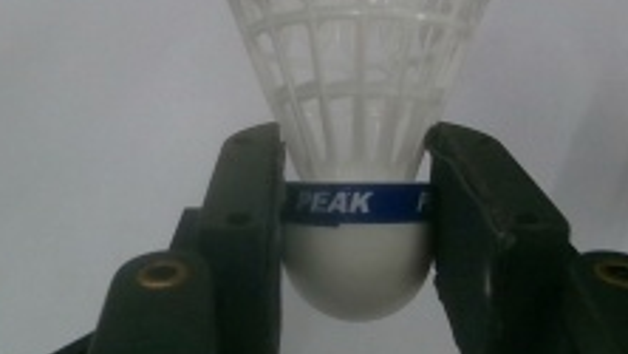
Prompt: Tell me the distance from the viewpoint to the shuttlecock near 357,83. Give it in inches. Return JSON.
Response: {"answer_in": 3.6}

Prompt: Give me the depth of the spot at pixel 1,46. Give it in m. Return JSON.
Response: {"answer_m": 0.239}

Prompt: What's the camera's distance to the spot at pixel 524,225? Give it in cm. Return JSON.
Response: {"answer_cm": 7.7}

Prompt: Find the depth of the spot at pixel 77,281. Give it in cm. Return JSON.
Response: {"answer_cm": 22.0}

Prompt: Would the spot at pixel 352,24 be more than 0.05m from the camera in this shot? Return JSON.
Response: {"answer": true}

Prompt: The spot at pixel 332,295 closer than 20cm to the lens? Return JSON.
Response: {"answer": true}

